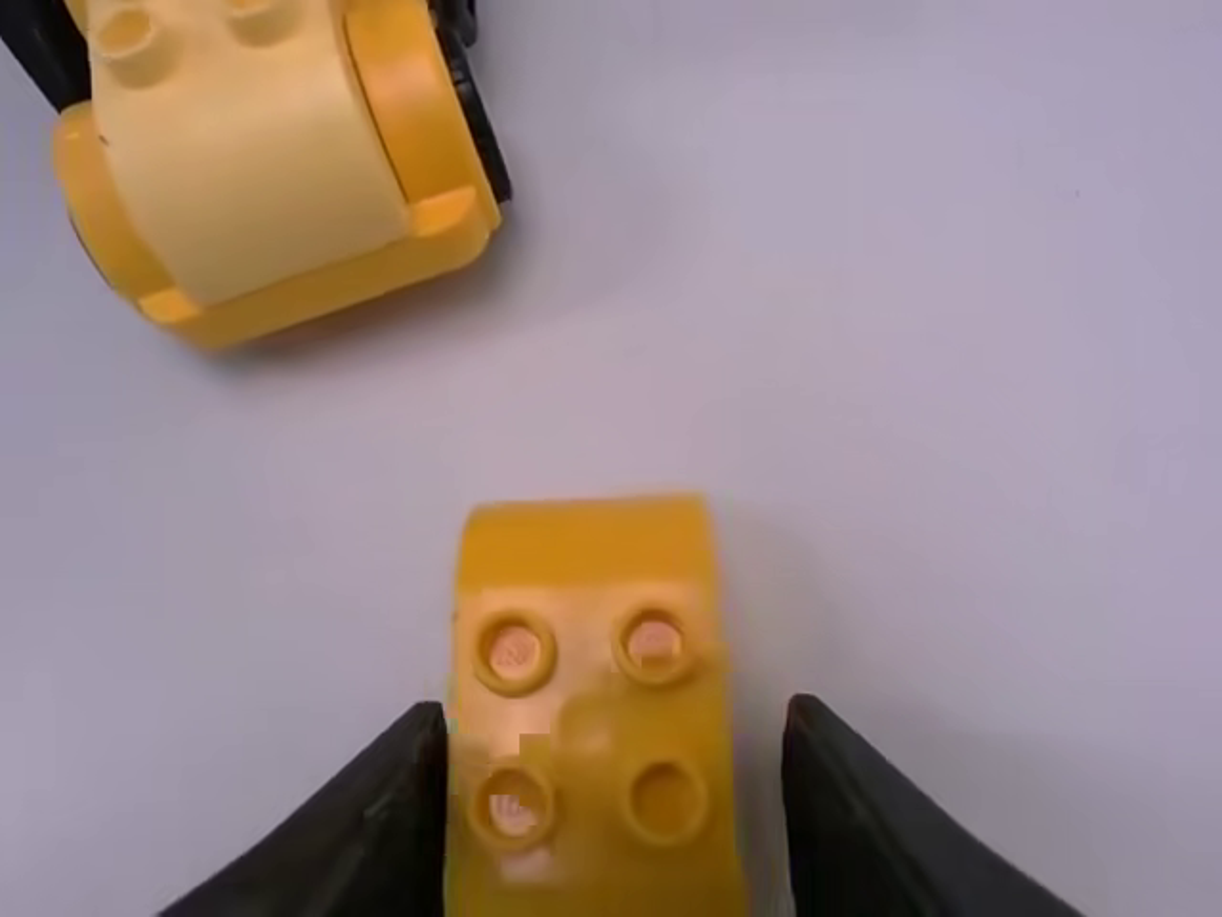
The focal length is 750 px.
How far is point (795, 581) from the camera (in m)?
0.109
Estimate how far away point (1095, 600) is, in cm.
10.6
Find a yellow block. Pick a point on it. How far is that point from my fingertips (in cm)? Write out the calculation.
Where the fingertips would meet: pixel (618, 742), depth ≈ 9.5 cm
Yellow block: pixel (587, 744), depth ≈ 8.0 cm
Ahead = object depth - fingertip depth = 8.0 - 9.5 = -1.5 cm
Right of the fingertips ≈ -0.4 cm
Down from the fingertips ≈ -0.5 cm
Distance = sqrt(ahead^2 + right^2 + down^2) = sqrt((-1.5)^2 + (-0.4)^2 + (-0.5)^2) = 1.6 cm
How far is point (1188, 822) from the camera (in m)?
0.095
